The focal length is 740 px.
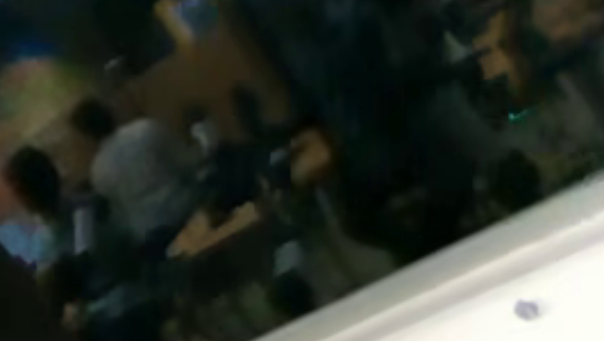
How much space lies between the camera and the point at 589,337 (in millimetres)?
677

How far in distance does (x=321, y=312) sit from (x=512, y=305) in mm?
170

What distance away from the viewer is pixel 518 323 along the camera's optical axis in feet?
2.231

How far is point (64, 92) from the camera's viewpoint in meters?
2.259

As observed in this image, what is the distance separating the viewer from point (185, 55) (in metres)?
2.175

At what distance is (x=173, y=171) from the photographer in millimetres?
2245

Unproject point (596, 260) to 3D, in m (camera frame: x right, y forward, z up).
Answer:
(0.230, 0.655, -0.073)

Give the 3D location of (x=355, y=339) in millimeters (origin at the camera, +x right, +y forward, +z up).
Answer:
(46, 705, -157)

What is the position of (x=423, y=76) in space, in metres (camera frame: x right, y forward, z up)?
(0.303, 2.059, 0.245)

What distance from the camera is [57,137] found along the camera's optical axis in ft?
7.523

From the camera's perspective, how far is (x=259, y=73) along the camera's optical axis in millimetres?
2144

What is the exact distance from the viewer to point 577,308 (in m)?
0.669

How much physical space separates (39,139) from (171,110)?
0.472 meters

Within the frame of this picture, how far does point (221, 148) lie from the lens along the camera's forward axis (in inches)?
86.86
